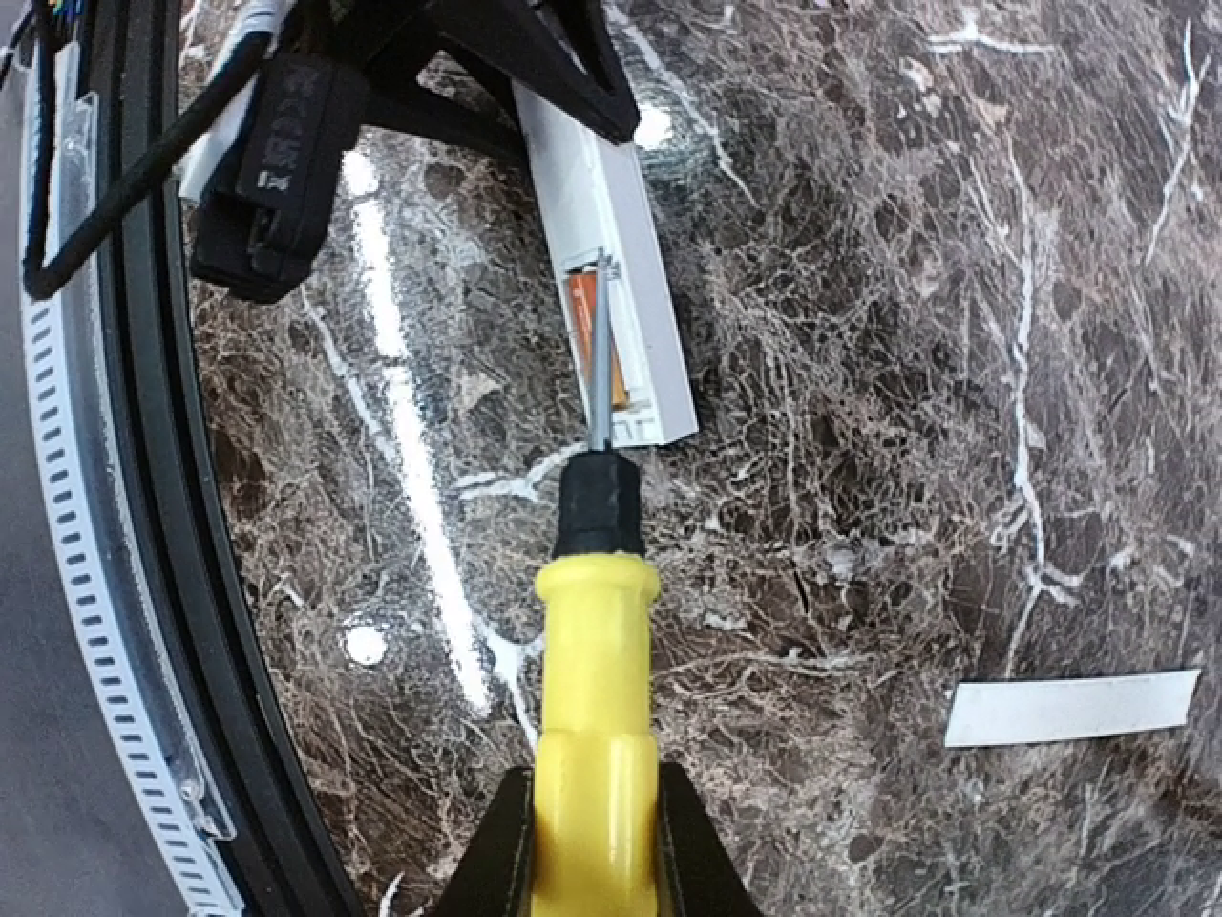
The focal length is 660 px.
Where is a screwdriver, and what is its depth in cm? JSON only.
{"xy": [596, 765], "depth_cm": 7.8}
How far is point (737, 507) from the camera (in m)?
0.23
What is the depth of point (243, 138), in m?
0.10
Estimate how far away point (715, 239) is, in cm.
22.9
